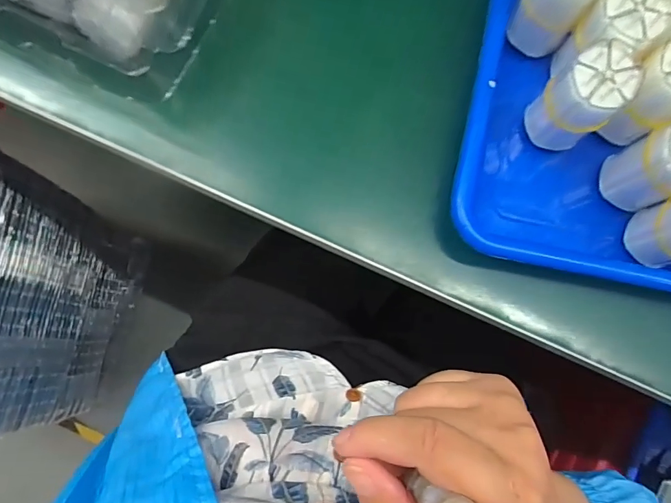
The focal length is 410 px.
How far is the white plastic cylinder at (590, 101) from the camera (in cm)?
24.4
